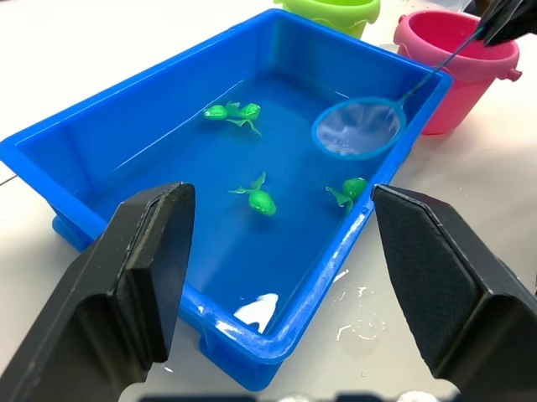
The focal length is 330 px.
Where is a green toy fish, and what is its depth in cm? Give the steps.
Position in the image: (353, 186)
Edge pixels: (336, 200), (361, 178)
Apparent span = √((361 − 336)² + (200 − 178)²) = 33 px
Physical span ≈ 2.5 cm
Depth = focal length × physical span ÷ apparent span = 330 × 2.5 ÷ 33 = 25.0 cm
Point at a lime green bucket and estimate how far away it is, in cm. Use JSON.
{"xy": [346, 16], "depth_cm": 29.8}
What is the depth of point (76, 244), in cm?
19.4
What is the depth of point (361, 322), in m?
0.19
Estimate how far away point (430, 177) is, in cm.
29.0
